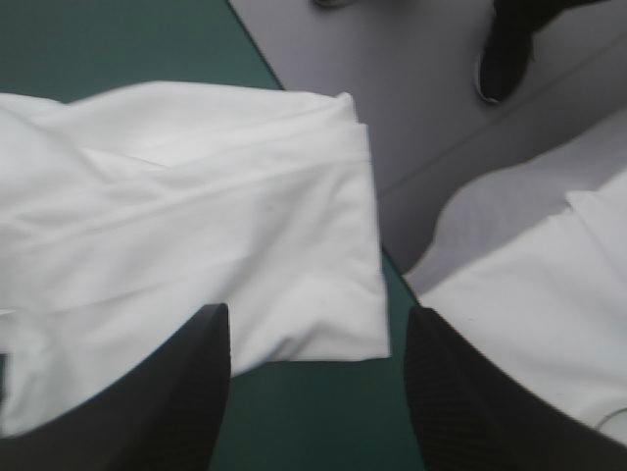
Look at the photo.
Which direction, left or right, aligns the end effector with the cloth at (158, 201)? left
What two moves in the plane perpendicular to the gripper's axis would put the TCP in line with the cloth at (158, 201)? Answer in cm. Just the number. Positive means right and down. (-9.4, 2.3)
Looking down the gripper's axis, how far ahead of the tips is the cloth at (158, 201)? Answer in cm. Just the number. 17.1
